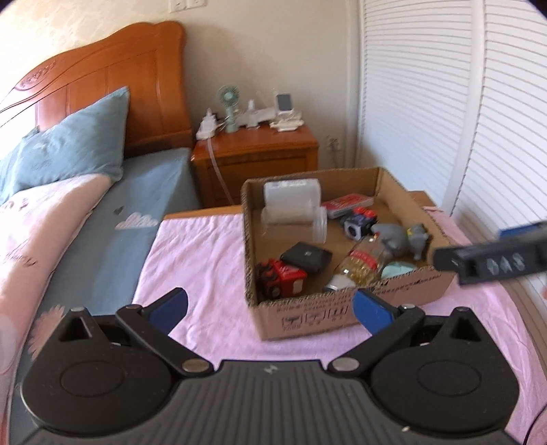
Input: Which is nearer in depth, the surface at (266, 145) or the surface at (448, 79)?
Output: surface at (448, 79)
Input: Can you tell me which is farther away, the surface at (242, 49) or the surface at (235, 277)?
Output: surface at (242, 49)
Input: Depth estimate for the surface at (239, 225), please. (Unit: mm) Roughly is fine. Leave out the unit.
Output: 436
